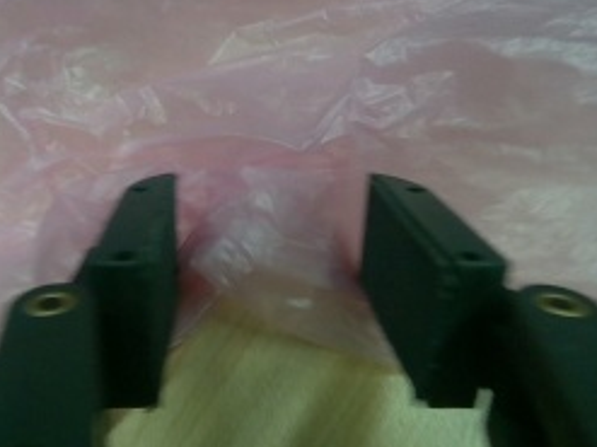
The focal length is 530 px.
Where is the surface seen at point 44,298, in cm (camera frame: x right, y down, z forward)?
(-3.4, 1.0, 6.7)

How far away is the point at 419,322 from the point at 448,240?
0.043 feet

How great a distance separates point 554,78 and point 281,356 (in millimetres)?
104

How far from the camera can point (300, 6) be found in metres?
0.15

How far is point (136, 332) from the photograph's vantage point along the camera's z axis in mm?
74

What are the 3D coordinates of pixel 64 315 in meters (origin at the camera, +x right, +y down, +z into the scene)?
(-0.030, 0.012, 0.064)

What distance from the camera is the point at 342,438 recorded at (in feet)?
0.34

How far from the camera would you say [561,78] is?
14.7 cm

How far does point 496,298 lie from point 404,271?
0.047 feet

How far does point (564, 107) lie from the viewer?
0.14 meters

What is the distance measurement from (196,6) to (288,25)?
27mm

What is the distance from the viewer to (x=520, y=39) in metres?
0.15

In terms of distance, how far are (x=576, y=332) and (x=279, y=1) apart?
119mm

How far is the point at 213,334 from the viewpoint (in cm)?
9.5

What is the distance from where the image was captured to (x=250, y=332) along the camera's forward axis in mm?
97

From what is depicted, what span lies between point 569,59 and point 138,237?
128mm

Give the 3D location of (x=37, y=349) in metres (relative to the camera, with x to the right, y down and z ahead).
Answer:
(-0.030, 0.015, 0.058)

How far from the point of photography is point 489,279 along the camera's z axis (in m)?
0.07
